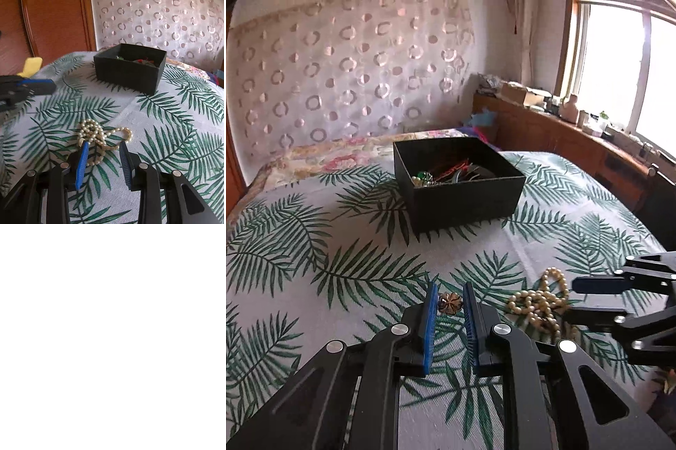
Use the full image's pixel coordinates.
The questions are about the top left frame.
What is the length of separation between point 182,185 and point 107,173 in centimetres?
8.1

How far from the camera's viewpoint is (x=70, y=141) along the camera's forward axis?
0.143 metres

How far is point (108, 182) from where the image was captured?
0.345 feet

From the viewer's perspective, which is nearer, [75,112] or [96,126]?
[96,126]

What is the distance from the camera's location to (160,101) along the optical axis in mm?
188

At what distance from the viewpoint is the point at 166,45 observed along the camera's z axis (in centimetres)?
154.1

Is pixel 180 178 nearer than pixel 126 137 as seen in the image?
Yes

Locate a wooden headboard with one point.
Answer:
[57, 24]

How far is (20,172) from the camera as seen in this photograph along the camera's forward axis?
0.105 metres

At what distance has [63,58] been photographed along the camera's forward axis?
1.308 feet

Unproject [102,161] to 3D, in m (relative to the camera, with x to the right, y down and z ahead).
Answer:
(-0.010, 0.058, 0.123)

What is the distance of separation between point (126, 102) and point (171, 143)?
9.8 cm

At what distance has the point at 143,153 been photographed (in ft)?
0.417

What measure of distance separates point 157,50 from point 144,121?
193 mm

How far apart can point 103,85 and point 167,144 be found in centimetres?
16.5

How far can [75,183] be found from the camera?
5.8cm

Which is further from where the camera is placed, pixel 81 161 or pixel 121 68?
pixel 121 68

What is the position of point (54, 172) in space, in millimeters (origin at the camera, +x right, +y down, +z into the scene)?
(-38, 40, 60)
